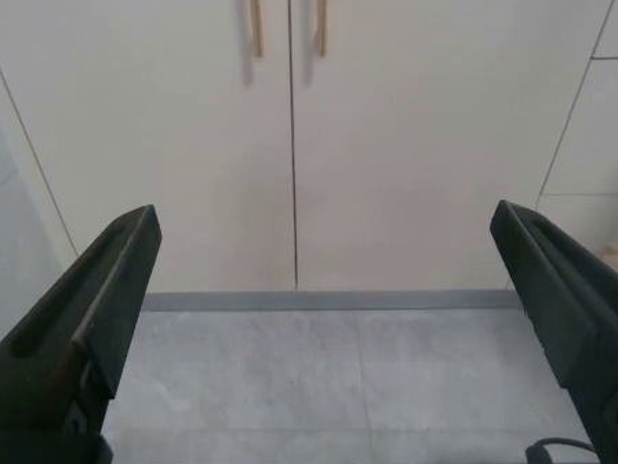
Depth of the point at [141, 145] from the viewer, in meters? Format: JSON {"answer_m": 0.693}
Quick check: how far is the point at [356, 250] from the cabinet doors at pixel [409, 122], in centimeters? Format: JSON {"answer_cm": 26.3}
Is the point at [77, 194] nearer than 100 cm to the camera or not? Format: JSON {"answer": true}
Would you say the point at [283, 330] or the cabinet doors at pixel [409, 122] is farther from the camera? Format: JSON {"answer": "point at [283, 330]"}
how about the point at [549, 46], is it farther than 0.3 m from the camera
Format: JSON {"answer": true}
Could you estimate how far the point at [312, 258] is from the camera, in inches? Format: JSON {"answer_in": 33.6}
